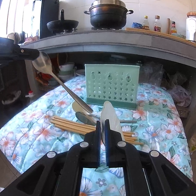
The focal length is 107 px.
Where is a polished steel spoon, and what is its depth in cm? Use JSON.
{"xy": [43, 64], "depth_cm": 16.7}
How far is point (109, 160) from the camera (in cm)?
6.5
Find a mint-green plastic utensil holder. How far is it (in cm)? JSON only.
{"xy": [111, 85], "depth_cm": 34.2}
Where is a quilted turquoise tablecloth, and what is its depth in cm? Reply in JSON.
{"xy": [33, 127], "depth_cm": 25.0}
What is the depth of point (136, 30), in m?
0.41
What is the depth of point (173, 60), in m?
0.43
